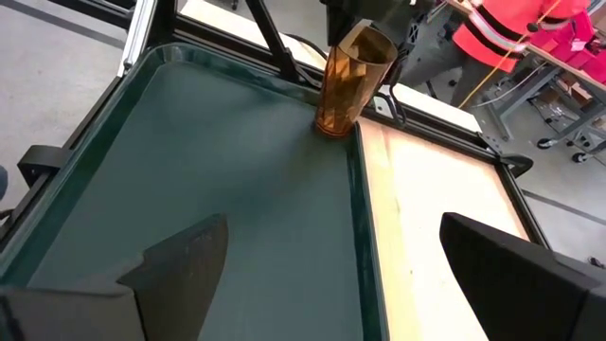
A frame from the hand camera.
the surface at (205, 242) camera distance = 3.4 in
sensor-to-surface at (208, 248) distance = 3.5 in
real distance the amber cup seen at (349, 80) to the surface at (208, 248) = 14.6 in
estimated depth of the surface at (177, 213) = 13.0 in
measured depth of the surface at (583, 201) = 103.7 in
the amber cup seen at (349, 80) observed depth = 16.4 in
deeper object, the surface at (75, 64) vs the surface at (151, 101) = The surface at (75, 64)
the surface at (98, 193) depth (from camera) = 12.1 in
